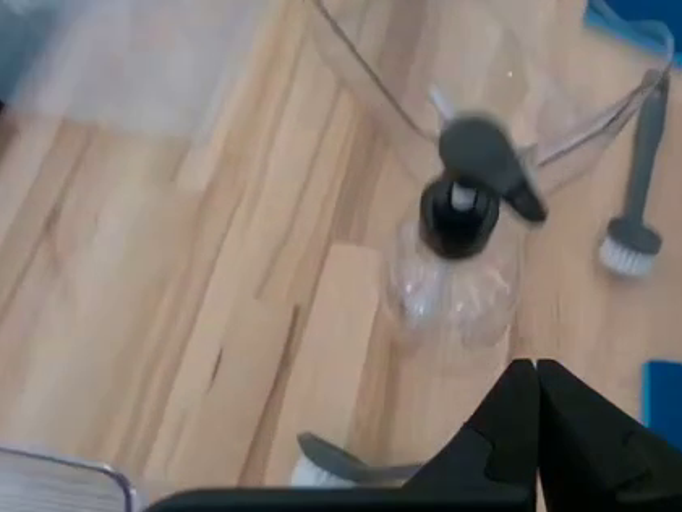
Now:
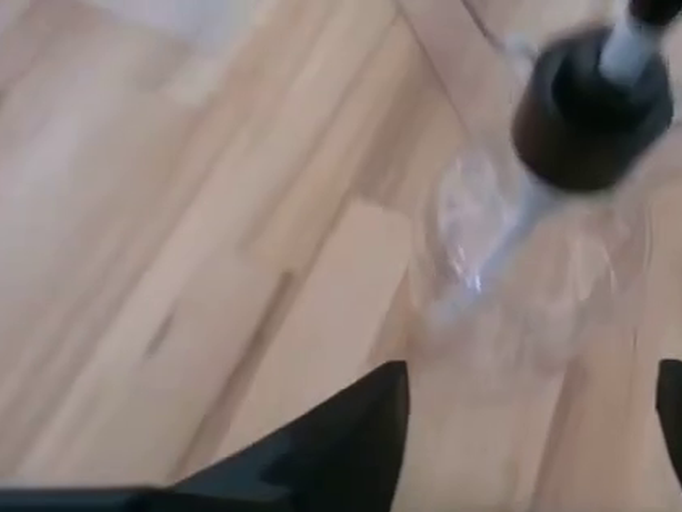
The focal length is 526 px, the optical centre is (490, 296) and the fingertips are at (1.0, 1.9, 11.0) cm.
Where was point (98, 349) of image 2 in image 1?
[174, 387]
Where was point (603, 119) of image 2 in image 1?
[461, 226]
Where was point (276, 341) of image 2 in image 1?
[297, 358]
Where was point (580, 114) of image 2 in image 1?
[446, 227]
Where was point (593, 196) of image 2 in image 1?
[474, 257]
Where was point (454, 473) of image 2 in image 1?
[439, 421]
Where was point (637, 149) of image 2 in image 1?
[486, 233]
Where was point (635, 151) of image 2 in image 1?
[486, 234]
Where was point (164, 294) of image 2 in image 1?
[212, 337]
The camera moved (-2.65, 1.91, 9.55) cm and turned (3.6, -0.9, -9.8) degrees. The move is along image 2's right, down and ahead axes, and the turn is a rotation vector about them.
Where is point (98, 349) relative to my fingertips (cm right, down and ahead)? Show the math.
In image 1: (174, 387)
Lens distortion: small
With the camera's turn undone = (174, 387) rotated by (-3.6, 0.9, 9.8) degrees = (169, 365)
Parallax in x = 169 − 98 = 71 px
Pixels from centre = 169 − 490 = -321 px
Depth = (focal length × move right − pixels from centre × move ahead) / parallax = (526 × (-2.65) − (-321) × 9.55) / 71 = (-1393.9 − (-3065.55)) / 71 = 1671.65 / 71 = 23.5 cm
Right of the camera ≈ -17.7 cm
Down from the camera ≈ 2.4 cm
From the fingertips = (right, down, depth) − fingertips = (-17.7, 2.4, 23.5) − (1.0, 1.9, 11.0) = (-18.7, 0.5, 12.5) cm
Would the fingertips close on that exact spot? no
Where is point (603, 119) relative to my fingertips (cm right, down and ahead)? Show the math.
In image 1: (461, 226)
Lens distortion: small
With the camera's turn undone = (461, 226) rotated by (-3.6, 0.9, 9.8) degrees = (479, 256)
Parallax in y = 256 − 119 = 137 px
Pixels from centre = 256 − 296 = -40 px
Depth = (focal length × move down − pixels from centre × move ahead) / parallax = (526 × 1.91 − (-40) × 9.55) / 137 = (1004.66 − (-382)) / 137 = 1386.66 / 137 = 10.1 cm
Right of the camera = (x − centre x) × depth / focal length = (603 − 490) × 10.1 / 526 = 2.2 cm
Down from the camera = (y − centre y) × depth / focal length = (119 − 296) × 10.1 / 526 = -3.4 cm
From the fingertips = (right, down, depth) − fingertips = (2.2, -3.4, 10.1) − (1.0, 1.9, 11.0) = (1.2, -5.3, -0.9) cm
Would the fingertips close on that exact spot? no
